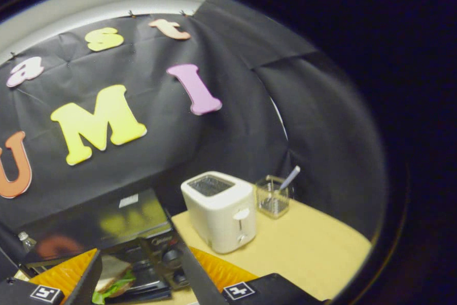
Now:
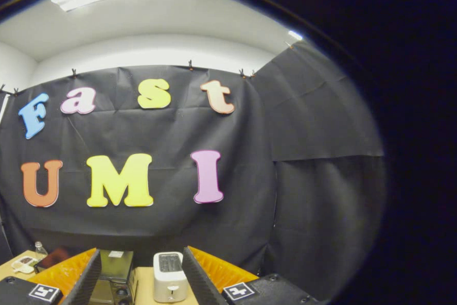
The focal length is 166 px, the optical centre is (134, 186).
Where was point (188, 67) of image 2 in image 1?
[129, 16]
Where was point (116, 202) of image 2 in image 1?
[102, 146]
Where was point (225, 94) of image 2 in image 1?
[175, 27]
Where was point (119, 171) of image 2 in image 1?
[92, 112]
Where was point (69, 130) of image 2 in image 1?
[22, 98]
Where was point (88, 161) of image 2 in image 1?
[52, 116]
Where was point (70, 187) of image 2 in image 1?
[42, 153]
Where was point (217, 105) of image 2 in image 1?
[172, 34]
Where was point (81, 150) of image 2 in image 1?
[41, 110]
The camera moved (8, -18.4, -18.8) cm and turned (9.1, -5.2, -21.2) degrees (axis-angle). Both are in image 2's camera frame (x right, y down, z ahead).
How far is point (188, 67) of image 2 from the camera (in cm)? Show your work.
Match in image 1: (129, 16)
Lens distortion: too large to triangulate
Estimated depth ≈ 79.9 cm
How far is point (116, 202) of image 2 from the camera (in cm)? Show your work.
Match in image 1: (102, 146)
Lens distortion: too large to triangulate
Estimated depth ≈ 83.2 cm
